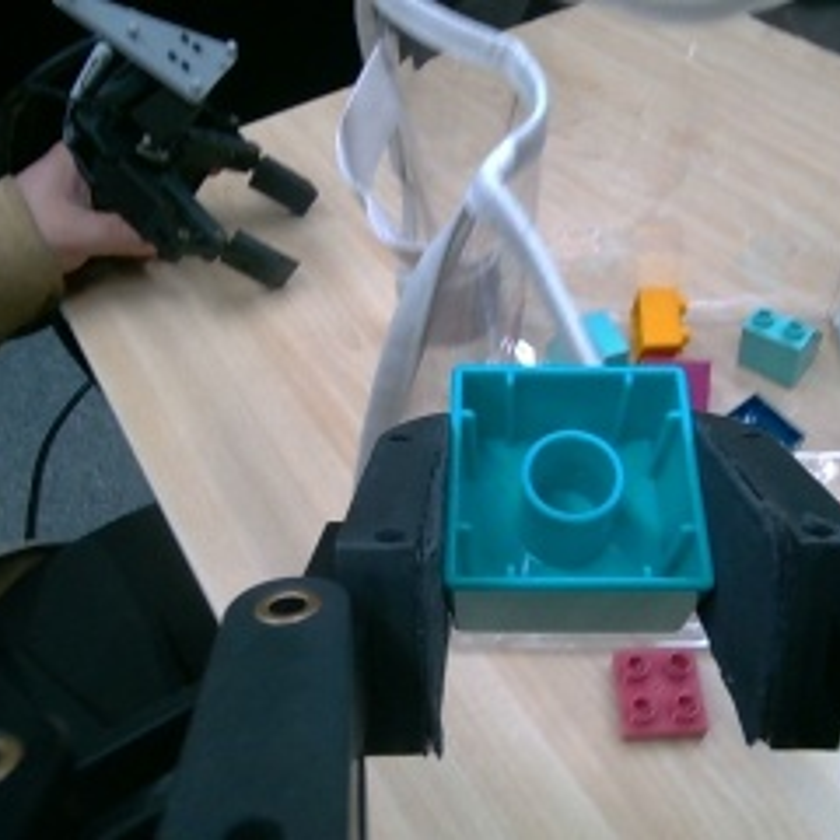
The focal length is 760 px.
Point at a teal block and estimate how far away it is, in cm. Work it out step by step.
Pixel: (778, 341)
Opposite edges: (743, 333), (811, 361)
Apparent span = √((811 − 743)² + (361 − 333)²) = 74 px
True span ≈ 3.6 cm
Distance from the camera = focal length × true span ÷ apparent span = 760 × 3.6 ÷ 74 = 37.0 cm
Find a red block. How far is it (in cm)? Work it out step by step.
Pixel: (656, 673)
Opposite edges: (618, 695), (699, 690)
Apparent span = √((699 − 618)² + (695 − 690)²) = 81 px
True span ≈ 3.0 cm
Distance from the camera = focal length × true span ÷ apparent span = 760 × 3.0 ÷ 81 = 28.1 cm
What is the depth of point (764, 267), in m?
0.421
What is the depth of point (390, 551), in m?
0.071
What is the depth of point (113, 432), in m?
1.207
